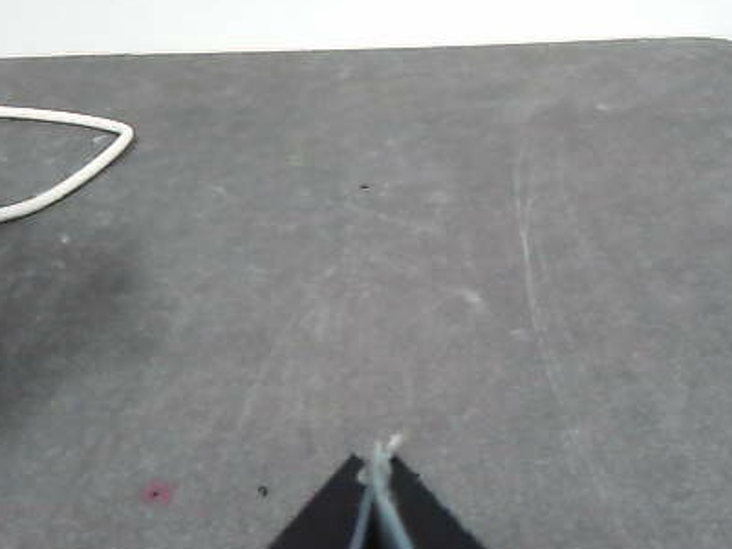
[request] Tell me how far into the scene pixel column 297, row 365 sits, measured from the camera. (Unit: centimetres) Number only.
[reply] 34.9
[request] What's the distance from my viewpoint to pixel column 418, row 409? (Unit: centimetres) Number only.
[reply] 32.3
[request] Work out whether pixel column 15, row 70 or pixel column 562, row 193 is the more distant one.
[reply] pixel column 15, row 70
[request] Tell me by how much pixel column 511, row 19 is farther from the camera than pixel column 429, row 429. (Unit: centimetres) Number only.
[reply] 42.3
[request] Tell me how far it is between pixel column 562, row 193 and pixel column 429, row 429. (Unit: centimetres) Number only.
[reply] 22.5
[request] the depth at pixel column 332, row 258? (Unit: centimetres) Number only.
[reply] 42.6
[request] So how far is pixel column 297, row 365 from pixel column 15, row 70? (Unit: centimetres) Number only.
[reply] 47.3
